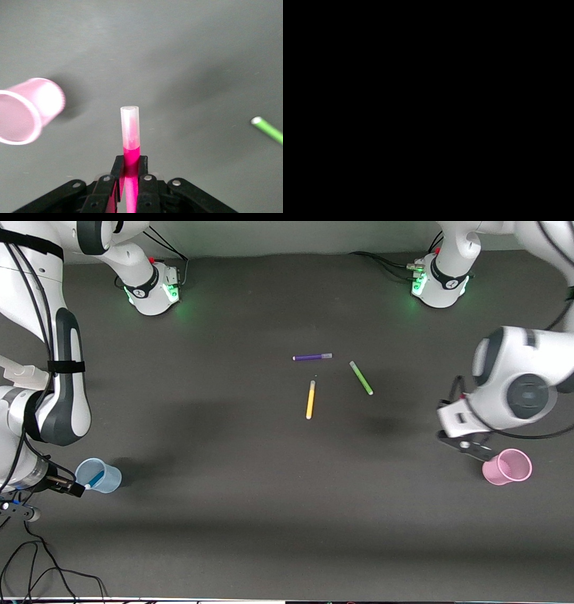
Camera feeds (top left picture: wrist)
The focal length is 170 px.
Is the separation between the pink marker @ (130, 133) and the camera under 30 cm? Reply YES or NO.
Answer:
YES
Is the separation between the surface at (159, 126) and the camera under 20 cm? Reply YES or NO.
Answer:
NO
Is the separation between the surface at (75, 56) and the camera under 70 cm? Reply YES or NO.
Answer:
YES
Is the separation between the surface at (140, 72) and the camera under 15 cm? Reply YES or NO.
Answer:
NO
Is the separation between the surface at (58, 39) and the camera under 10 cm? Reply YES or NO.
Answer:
NO
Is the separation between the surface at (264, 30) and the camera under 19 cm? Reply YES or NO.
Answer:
NO
